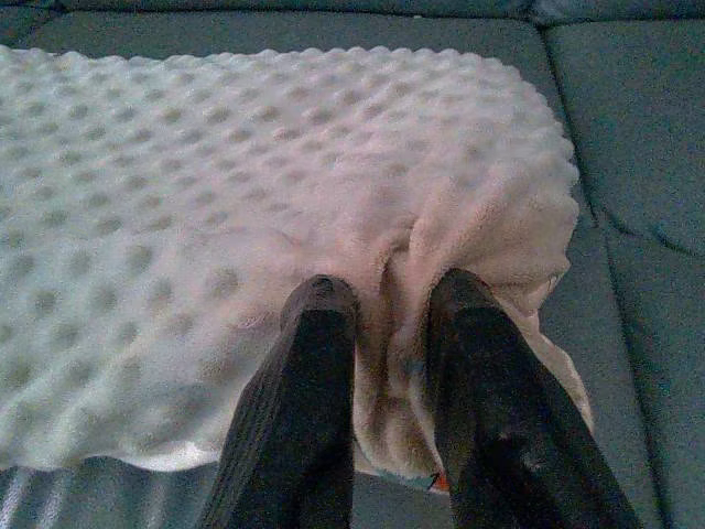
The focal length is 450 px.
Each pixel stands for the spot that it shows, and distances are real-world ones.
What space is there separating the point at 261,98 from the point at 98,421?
162 millimetres

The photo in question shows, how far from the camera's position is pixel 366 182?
13.1cm

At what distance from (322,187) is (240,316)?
6.3 centimetres

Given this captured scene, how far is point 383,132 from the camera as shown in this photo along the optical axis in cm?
18.0

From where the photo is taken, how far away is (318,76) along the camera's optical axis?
0.739 feet

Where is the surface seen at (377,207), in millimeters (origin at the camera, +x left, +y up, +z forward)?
(-6, 13, 113)

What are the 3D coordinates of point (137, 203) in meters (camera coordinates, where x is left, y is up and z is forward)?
(0.082, 0.021, 0.170)

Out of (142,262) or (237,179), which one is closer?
(142,262)

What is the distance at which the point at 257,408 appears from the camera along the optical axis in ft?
0.208

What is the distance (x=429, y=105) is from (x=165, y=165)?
0.117 metres

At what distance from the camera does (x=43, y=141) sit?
209 mm

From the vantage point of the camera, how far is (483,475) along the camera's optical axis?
0.061 m

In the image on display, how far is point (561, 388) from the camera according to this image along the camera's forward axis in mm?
63

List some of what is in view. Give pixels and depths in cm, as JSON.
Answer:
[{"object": "pillow", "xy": [221, 175], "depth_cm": 18.1}]

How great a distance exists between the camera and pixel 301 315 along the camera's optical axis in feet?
0.234

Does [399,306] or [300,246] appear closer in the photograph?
[399,306]

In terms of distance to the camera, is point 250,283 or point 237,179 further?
point 237,179

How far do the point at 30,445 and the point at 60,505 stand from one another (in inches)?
1.81
